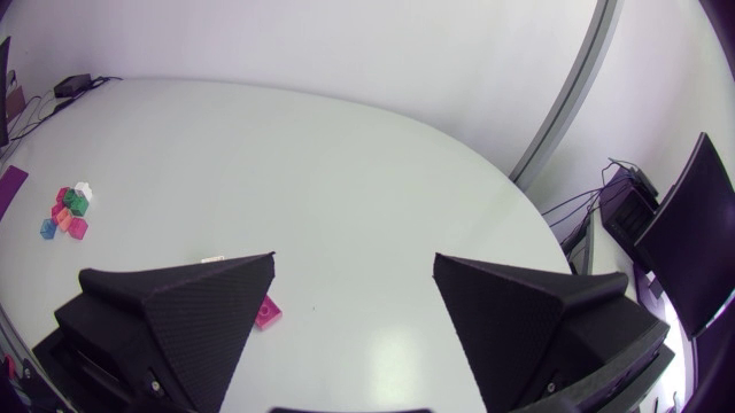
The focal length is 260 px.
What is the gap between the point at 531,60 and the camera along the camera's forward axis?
602 millimetres

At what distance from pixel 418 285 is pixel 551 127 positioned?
0.53m

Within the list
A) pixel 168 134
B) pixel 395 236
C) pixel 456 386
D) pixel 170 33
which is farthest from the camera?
pixel 170 33

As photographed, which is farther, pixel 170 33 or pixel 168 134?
pixel 170 33

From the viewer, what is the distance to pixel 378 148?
0.59 meters

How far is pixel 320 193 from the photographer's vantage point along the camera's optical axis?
0.45m

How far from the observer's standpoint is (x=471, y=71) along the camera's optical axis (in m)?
0.66

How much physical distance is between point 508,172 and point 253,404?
3.451 feet

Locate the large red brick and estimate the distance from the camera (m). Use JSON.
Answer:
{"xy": [270, 312], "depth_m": 0.263}

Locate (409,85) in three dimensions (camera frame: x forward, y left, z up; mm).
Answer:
(711, -151, 316)

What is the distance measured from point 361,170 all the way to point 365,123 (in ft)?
0.67

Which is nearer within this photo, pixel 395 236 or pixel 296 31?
pixel 395 236

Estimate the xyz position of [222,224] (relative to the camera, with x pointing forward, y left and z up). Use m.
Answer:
(0.352, 0.203, -0.046)

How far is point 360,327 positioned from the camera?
294 mm

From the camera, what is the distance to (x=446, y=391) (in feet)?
0.80

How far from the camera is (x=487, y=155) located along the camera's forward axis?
2.831 ft

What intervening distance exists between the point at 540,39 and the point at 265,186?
2.808 ft

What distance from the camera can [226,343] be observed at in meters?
0.07
